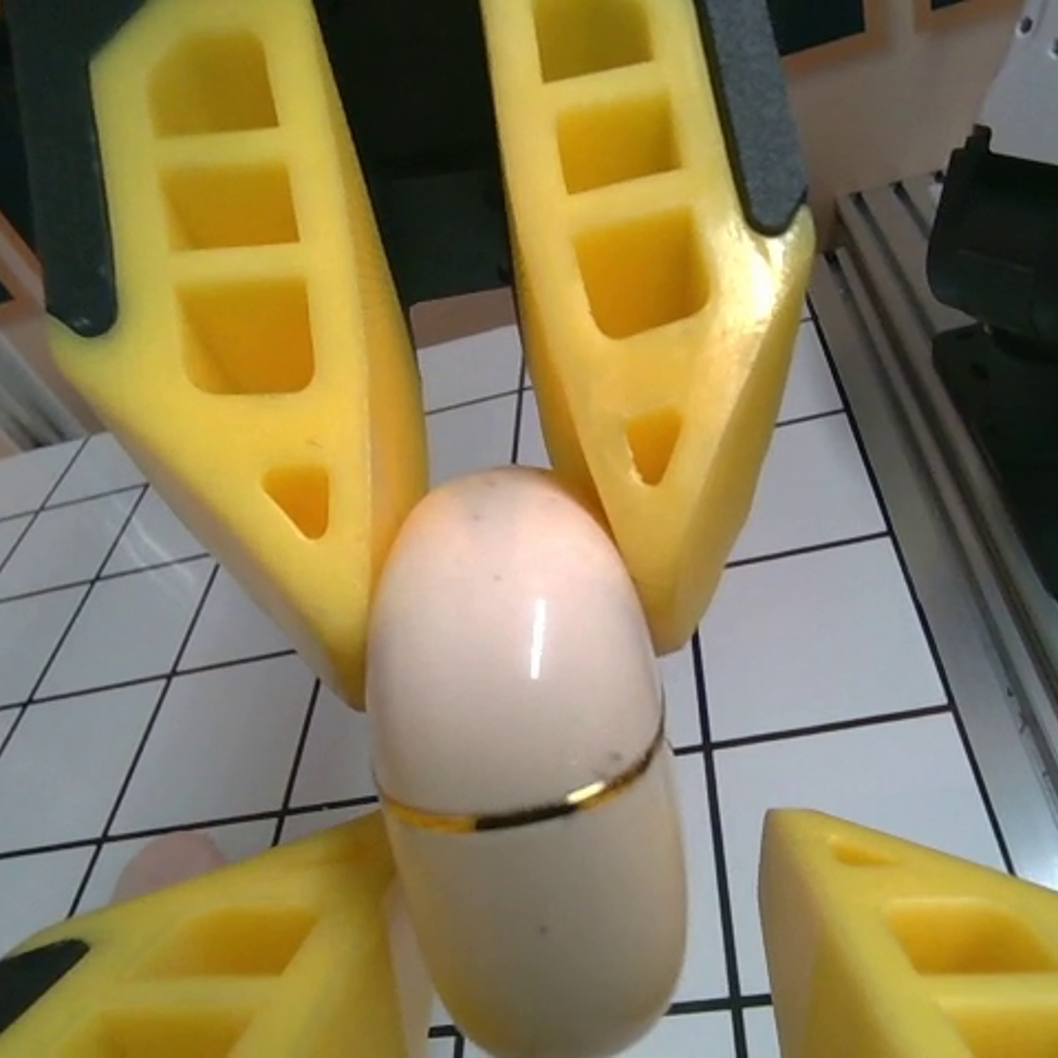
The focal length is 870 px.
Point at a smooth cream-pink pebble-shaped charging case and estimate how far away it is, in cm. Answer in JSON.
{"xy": [521, 759], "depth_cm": 5.7}
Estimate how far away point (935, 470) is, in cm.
44.0
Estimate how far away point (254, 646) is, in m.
0.492
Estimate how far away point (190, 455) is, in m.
0.070
